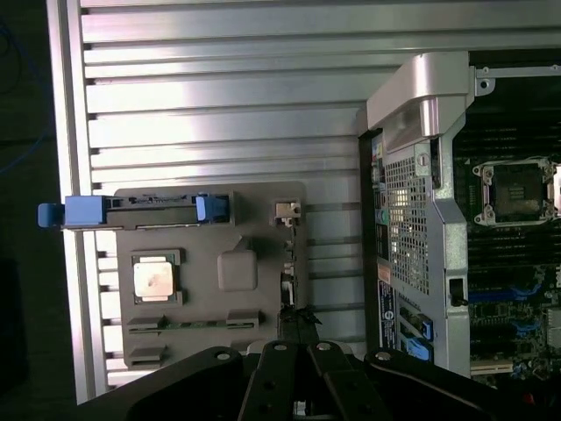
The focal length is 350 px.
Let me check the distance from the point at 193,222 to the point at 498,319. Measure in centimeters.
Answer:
About 36.9cm apart.
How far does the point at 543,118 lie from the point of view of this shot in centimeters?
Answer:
Its depth is about 38.9cm.
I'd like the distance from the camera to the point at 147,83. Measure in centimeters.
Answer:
I'd say 39.7cm.
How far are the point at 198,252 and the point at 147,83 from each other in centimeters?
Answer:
Roughly 20.3cm in a straight line.
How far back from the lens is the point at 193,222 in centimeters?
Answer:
Roughly 24.7cm from the viewpoint.
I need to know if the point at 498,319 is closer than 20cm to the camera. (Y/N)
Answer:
N
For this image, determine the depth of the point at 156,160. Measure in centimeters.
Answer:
40.0cm, roughly.
